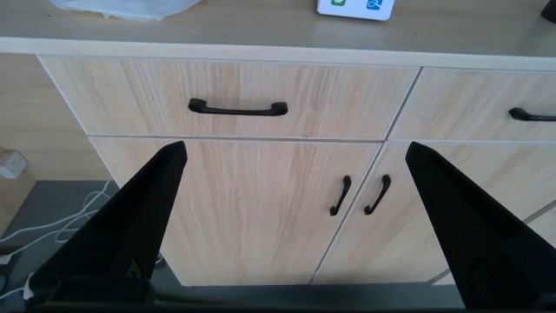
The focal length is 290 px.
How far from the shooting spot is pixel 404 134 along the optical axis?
1.449ft

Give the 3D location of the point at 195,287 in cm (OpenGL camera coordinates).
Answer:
(-30.2, -43.7, -102.0)

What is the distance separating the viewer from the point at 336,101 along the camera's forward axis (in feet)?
1.273

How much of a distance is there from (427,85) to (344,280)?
0.783 meters

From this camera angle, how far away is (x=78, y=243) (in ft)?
0.245

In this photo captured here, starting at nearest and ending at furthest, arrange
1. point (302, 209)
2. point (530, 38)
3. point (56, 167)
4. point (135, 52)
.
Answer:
1. point (135, 52)
2. point (530, 38)
3. point (302, 209)
4. point (56, 167)

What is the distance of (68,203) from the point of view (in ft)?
3.841

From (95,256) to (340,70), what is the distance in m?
0.332

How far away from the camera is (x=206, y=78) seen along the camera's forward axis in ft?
1.158

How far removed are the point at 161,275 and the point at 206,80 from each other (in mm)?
921

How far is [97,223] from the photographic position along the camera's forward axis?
81mm

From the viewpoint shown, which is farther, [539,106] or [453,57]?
[539,106]

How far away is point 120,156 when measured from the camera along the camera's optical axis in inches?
17.93

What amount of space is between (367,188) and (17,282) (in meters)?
1.218

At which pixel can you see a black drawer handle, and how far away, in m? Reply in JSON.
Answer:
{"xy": [238, 112], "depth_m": 0.374}

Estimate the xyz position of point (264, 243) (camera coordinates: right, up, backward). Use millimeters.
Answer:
(-43, -200, -726)

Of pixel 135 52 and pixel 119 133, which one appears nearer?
pixel 135 52

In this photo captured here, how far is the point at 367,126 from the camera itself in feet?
1.396
